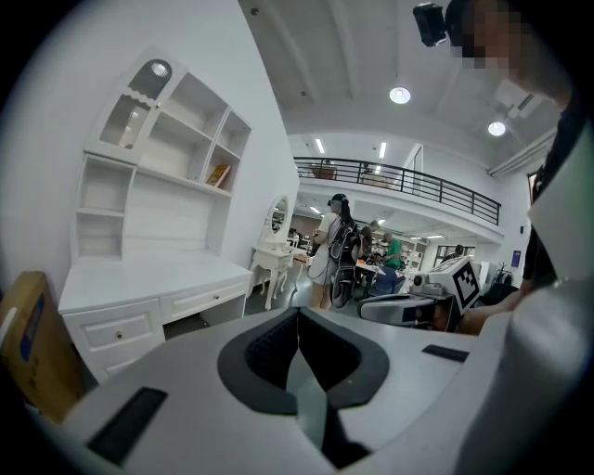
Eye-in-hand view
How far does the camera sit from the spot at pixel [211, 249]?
114 cm
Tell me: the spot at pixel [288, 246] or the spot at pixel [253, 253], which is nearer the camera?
the spot at pixel [253, 253]
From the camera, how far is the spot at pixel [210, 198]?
111 cm
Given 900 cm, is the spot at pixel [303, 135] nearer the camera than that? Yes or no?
yes
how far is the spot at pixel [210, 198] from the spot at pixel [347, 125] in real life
510 cm
